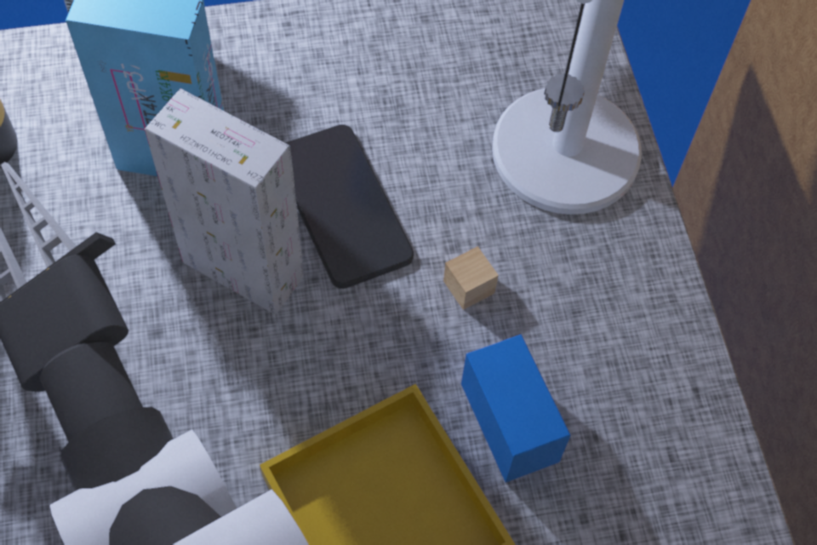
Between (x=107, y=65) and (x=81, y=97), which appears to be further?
(x=81, y=97)

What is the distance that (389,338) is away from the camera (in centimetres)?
88.9

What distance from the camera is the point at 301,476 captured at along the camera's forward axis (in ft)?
2.73

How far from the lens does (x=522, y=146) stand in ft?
3.16

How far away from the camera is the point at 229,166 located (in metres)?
0.75

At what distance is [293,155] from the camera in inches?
37.76

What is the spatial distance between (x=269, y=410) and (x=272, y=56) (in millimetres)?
335

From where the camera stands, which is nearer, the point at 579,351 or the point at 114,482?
the point at 114,482

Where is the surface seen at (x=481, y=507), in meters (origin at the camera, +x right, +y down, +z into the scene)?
(0.051, 0.165, 0.810)

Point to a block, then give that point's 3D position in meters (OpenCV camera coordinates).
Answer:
[470,278], at (0.047, 0.004, 0.883)

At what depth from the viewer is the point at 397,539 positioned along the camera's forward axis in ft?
2.66

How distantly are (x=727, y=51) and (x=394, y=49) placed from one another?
132.5 cm

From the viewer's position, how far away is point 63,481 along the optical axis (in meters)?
0.83

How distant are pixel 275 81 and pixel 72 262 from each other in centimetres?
30.4

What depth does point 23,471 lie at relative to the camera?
2.722ft

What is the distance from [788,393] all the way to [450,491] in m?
0.56

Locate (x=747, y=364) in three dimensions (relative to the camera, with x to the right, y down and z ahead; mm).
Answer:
(394, 107, 1341)

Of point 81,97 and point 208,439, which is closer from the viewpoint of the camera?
point 208,439
